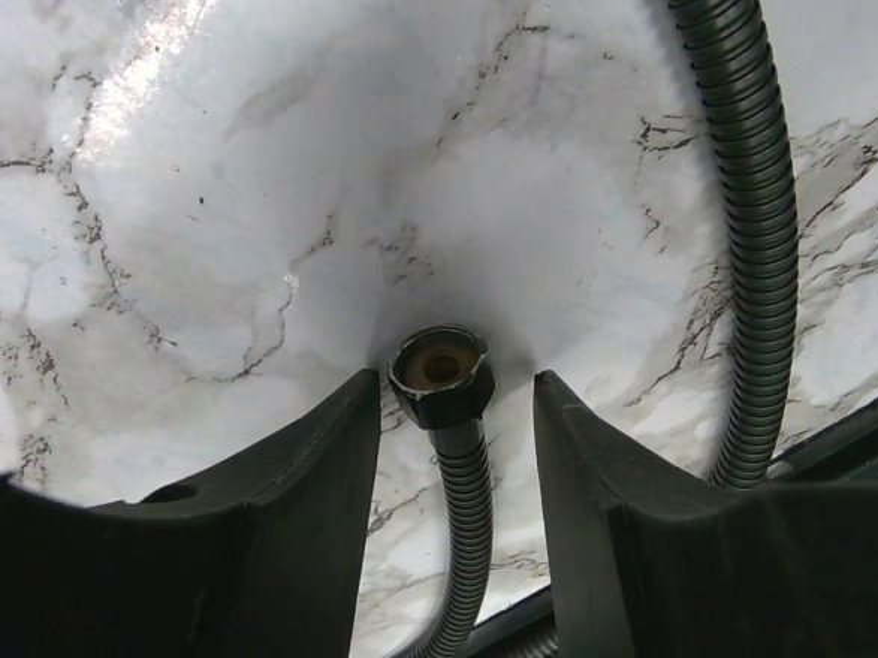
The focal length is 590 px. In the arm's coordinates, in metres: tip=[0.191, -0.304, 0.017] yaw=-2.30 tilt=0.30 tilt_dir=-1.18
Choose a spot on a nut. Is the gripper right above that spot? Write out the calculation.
Nut: at (440, 373)
Spot straight below the gripper: (457, 380)
Gap right in the image ≈ -0.005 m
Gap up in the image ≈ 0.008 m
Image right, in the arm's axes = (cos(yaw), sin(yaw)) = (cos(-2.30), sin(-2.30)) = (-0.666, -0.746)
Image up, in the arm's axes = (-sin(yaw), cos(yaw)) = (0.746, -0.666)
Move = gap right * image right + gap up * image up = -0.005 * (-0.666, -0.746) + 0.008 * (0.746, -0.666) = (0.009, -0.002) m
New position = tip + move = (0.191, -0.304) + (0.009, -0.002) = (0.200, -0.306) m
Length of the move = sqrt(0.009^2 + (-0.002)^2) = 0.009 m
Lined up (within 0.02 m)? 0.009 < 0.02, so yes
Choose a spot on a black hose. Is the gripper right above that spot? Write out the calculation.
Black hose: at (464, 459)
Spot straight below the gripper: (457, 380)
Gap right in the image ≈ 0.001 m
Gap up in the image ≈ -0.021 m
Image right, in the arm's axes = (cos(yaw), sin(yaw)) = (cos(-2.30), sin(-2.30)) = (-0.666, -0.746)
Image up, in the arm's axes = (-sin(yaw), cos(yaw)) = (0.746, -0.666)
Move = gap right * image right + gap up * image up = 0.001 * (-0.666, -0.746) + (-0.021) * (0.746, -0.666) = (-0.016, 0.013) m
New position = tip + move = (0.191, -0.304) + (-0.016, 0.013) = (0.175, -0.291) m
Length of the move = sqrt((-0.016)^2 + 0.013^2) = 0.021 m
Lined up (within 0.02 m)? 0.021 >= 0.02, so no
